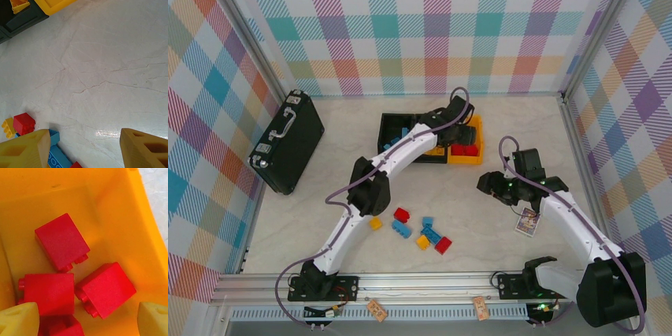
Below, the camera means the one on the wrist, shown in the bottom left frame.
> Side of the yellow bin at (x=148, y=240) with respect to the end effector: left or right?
Confirmed: right.
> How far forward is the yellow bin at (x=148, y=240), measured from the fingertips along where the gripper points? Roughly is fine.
Still 5 cm.
